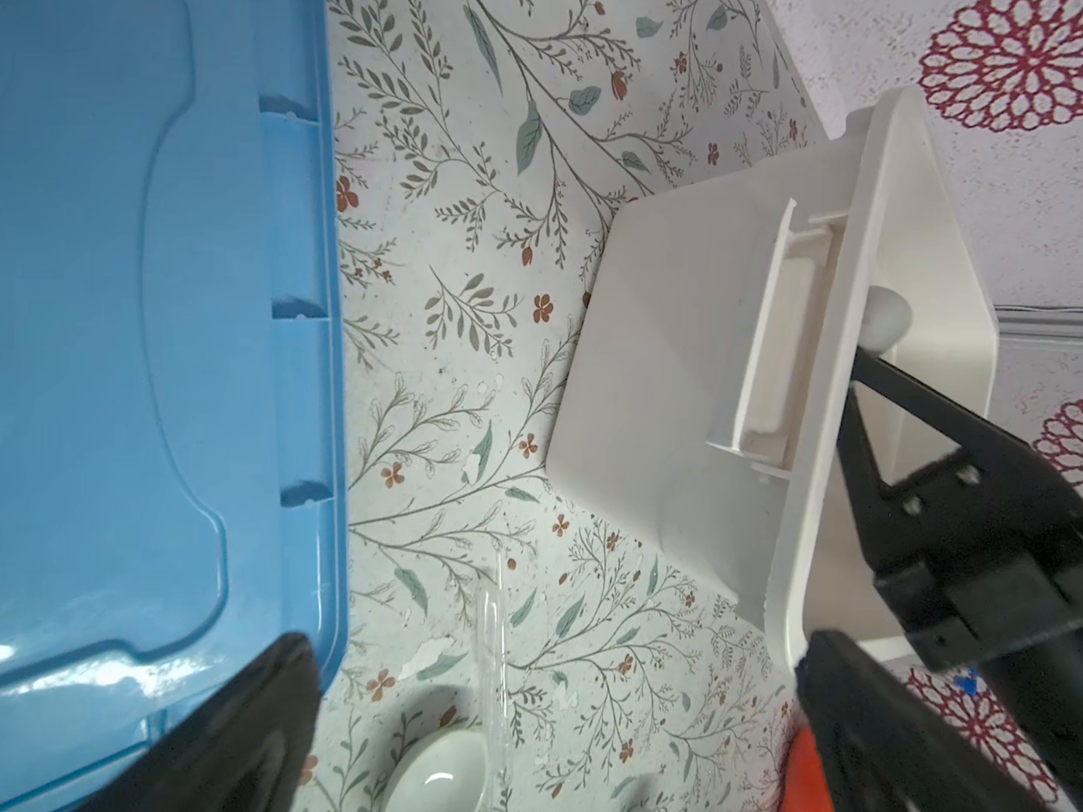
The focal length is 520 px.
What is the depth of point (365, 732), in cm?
26.8
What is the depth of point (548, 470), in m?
0.33
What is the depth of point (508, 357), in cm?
30.5
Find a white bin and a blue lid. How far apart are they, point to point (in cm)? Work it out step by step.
White bin: pixel (800, 263), depth ≈ 21.8 cm
Blue lid: pixel (107, 521), depth ≈ 18.5 cm
Gap in the image plane ≈ 27.5 cm
Depth gap = 21.8 - 18.5 = 3.3 cm
Straight-line distance = √(gap in the image plane² + depth gap²) = √(27.5² + 3.3²) = 27.7 cm
